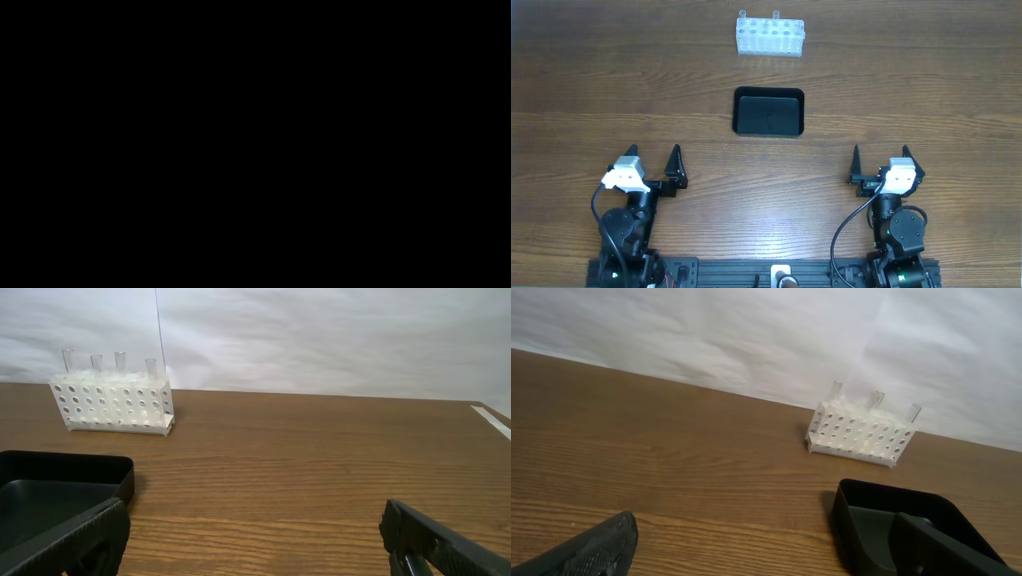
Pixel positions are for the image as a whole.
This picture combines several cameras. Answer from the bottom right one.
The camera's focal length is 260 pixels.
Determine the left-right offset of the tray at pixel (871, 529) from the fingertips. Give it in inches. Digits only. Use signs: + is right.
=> 5.4
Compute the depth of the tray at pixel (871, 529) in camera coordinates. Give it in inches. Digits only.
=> 13.6
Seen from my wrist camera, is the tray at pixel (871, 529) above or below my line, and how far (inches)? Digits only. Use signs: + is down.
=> 7.7
